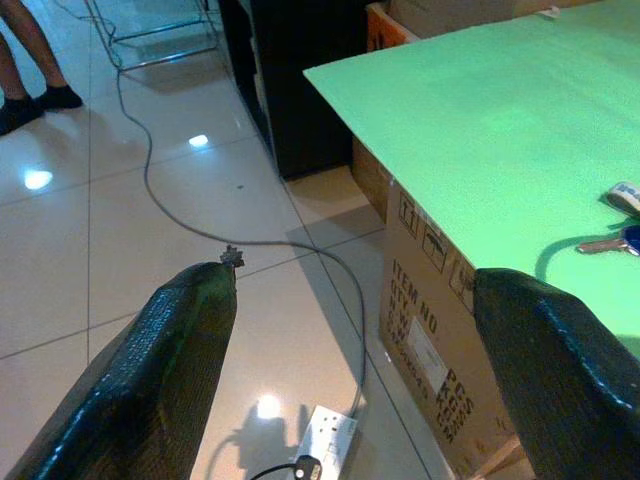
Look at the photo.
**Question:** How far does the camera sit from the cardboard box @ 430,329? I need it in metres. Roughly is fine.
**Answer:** about 0.56 m

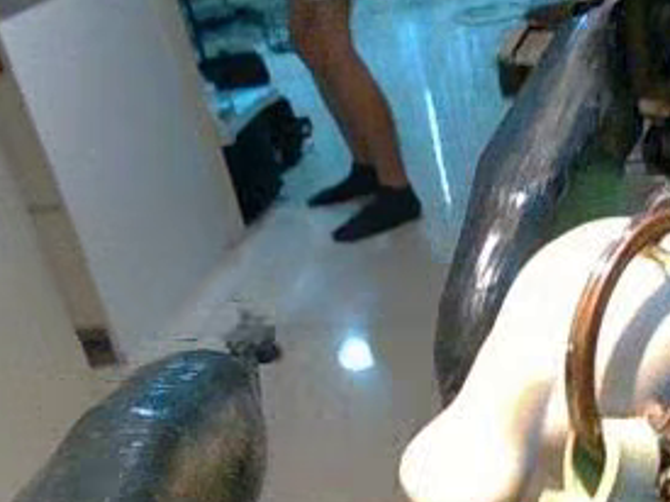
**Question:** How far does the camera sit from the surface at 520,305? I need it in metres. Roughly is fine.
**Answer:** about 0.11 m

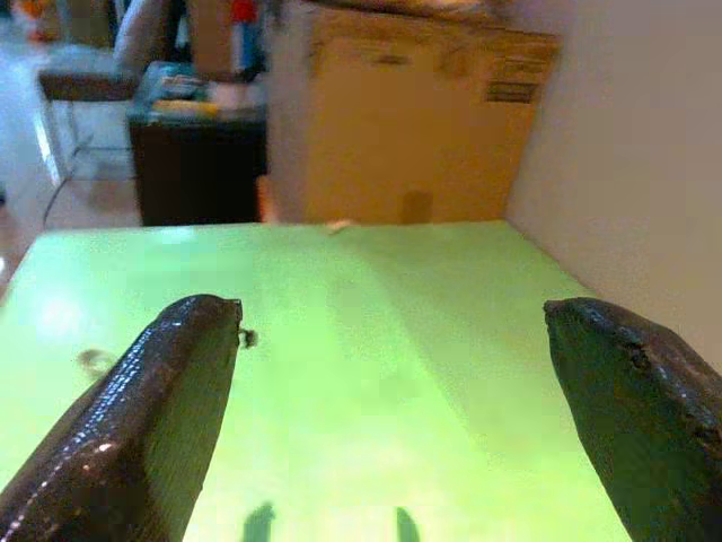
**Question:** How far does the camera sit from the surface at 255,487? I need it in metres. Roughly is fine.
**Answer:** about 0.28 m

